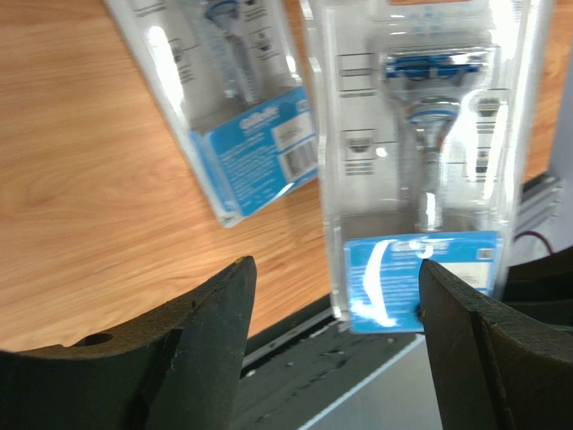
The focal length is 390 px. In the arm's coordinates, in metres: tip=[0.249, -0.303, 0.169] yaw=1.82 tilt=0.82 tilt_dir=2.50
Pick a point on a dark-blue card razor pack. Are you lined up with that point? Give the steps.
Dark-blue card razor pack: at (211, 45)
Going straight down, the gripper lands at: (190, 176)
Offset right in the picture ≈ 0.023 m
Offset up in the picture ≈ 0.082 m
Picture right, in the arm's axes = (cos(yaw), sin(yaw)) = (cos(1.82), sin(1.82)) = (-0.247, 0.969)
Picture up, in the arm's axes = (-sin(yaw), cos(yaw)) = (-0.969, -0.247)
Move = offset right × picture right + offset up × picture up = 0.023 × (-0.247, 0.969) + 0.082 × (-0.969, -0.247) = (-0.085, 0.002) m
New position = tip + move = (0.249, -0.303) + (-0.085, 0.002) = (0.164, -0.301) m
Length of the move = √((-0.085)² + 0.002²) = 0.085 m
Lined up (within 0.02 m)? 0.085 ≥ 0.02, so no
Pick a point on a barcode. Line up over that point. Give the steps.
Barcode: at (299, 160)
Going straight down, the gripper lands at: (190, 176)
Offset right in the picture ≈ 0.075 m
Offset up in the picture ≈ 0.005 m
Picture right, in the arm's axes = (cos(yaw), sin(yaw)) = (cos(1.82), sin(1.82)) = (-0.247, 0.969)
Picture up, in the arm's axes = (-sin(yaw), cos(yaw)) = (-0.969, -0.247)
Move = offset right × picture right + offset up × picture up = 0.075 × (-0.247, 0.969) + 0.005 × (-0.969, -0.247) = (-0.023, 0.071) m
New position = tip + move = (0.249, -0.303) + (-0.023, 0.071) = (0.226, -0.232) m
Length of the move = √((-0.023)² + 0.071²) = 0.075 m
Lined up already (within 0.02 m)? 0.075 ≥ 0.02, so no
